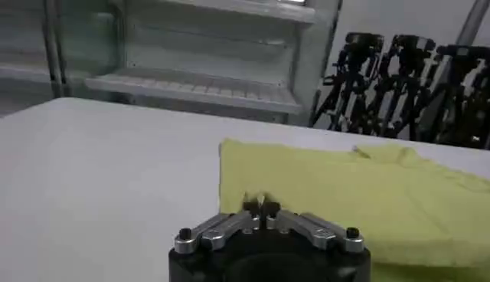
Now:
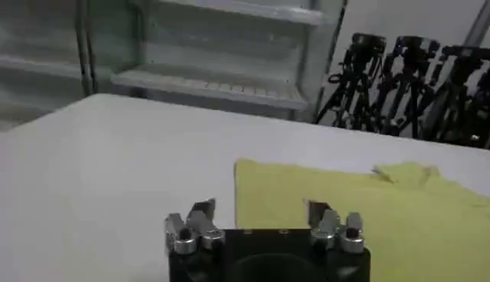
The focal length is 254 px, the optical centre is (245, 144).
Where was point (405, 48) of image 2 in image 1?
[401, 48]
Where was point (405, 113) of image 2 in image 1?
[402, 115]
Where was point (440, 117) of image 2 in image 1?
[438, 119]
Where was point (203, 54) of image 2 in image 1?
[189, 57]
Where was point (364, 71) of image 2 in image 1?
[359, 72]
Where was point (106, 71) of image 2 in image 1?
[80, 76]
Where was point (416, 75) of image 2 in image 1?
[412, 76]
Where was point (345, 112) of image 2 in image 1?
[341, 115]
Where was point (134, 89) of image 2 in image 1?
[113, 94]
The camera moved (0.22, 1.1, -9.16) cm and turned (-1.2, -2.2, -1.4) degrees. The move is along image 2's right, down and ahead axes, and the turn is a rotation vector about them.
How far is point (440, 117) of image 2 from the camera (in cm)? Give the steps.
Same point in image 1: (438, 119)
Lens distortion: small
Without the rotation = (438, 119) rotated by (1.2, 2.2, 1.4) degrees = (455, 118)
Disparity in x = 455 - 440 = 15 px
Pixels from centre = 455 - 245 = 210 px
Depth = (focal length × move right - pixels from centre × move ahead) / disparity = (254 × 0.22 - 210 × (-9.16)) / 15 = (55.88 - (-1923.6)) / 15 = 1979.48 / 15 = 132.0 cm
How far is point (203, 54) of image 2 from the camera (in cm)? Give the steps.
Same point in image 1: (189, 57)
Lens distortion: small
Without the rotation = (189, 57) rotated by (1.2, 2.2, 1.4) degrees = (201, 50)
Disparity in y = 50 - 54 = -4 px, too small to triangulate
Depth by eye ≈ 145.2 cm
